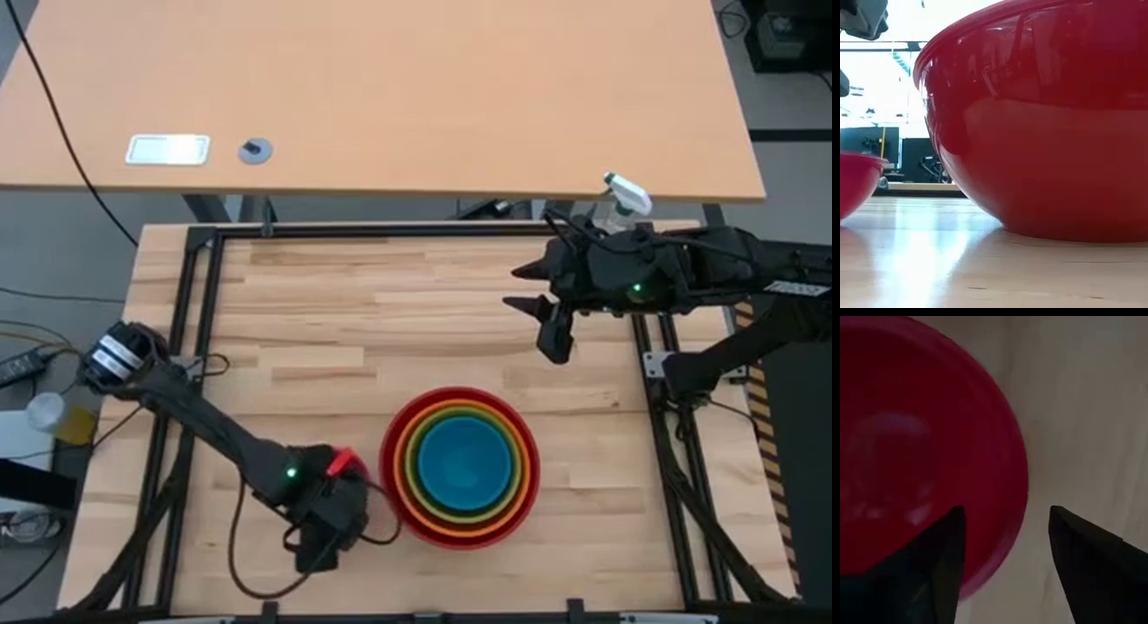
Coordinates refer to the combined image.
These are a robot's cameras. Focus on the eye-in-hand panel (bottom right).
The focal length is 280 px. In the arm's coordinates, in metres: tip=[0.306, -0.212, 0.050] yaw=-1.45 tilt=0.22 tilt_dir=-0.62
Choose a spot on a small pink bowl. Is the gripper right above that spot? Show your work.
Small pink bowl: pixel (858, 444)
Where the gripper would land: (992, 488)
Gap right in the picture: about -0.069 m
Gap up in the picture: about 0.028 m
Picture right, in the arm's axes = (cos(yaw), sin(yaw)) = (cos(-1.45), sin(-1.45)) = (0.121, -0.993)
Picture up, in the arm's axes = (-sin(yaw), cos(yaw)) = (0.993, 0.121)
Move = gap right * picture right + gap up * picture up = -0.069 * (0.121, -0.993) + 0.028 * (0.993, 0.121) = (0.019, 0.072) m
Goal = tip + move = (0.306, -0.212) + (0.019, 0.072) = (0.325, -0.140) m
Length of the move = sqrt(0.019^2 + 0.072^2) = 0.074 m
Lined up (within 0.02 m)? 0.074 >= 0.02, so no
